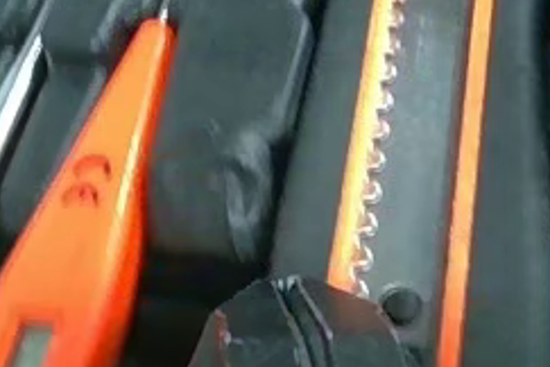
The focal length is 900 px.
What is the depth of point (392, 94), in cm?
12.0
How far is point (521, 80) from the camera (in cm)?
11.6
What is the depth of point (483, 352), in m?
0.101
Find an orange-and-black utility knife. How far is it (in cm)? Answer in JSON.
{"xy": [424, 30], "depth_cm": 12.5}
